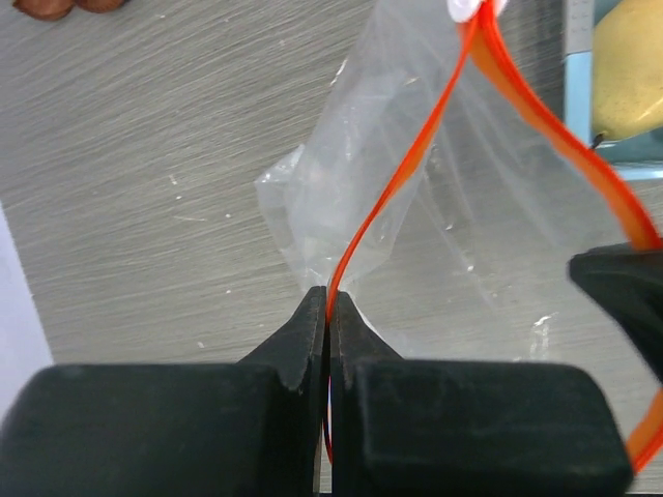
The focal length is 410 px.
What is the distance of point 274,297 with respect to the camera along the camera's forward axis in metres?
0.38

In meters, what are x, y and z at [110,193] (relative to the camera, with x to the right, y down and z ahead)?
(-0.227, -0.059, 0.412)

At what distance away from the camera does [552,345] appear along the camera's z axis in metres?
0.31

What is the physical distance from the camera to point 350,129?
32.6 cm

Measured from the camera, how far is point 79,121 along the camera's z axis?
409 millimetres

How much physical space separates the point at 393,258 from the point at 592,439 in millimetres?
306

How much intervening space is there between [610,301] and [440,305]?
18.3cm

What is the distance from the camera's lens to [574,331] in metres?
0.30

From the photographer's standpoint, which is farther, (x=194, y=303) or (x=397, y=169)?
(x=194, y=303)

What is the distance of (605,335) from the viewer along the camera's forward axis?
0.30 metres

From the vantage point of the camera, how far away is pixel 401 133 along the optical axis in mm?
315

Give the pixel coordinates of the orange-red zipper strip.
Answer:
(394, 186)

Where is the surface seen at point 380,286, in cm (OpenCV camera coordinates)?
(4.1, 3.0, 34.2)

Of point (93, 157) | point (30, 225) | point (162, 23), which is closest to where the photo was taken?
point (162, 23)

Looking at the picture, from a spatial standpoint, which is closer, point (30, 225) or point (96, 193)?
point (96, 193)

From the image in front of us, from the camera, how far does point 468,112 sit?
0.976ft

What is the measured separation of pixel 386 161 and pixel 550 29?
0.14m

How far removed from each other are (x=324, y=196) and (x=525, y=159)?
0.16 metres
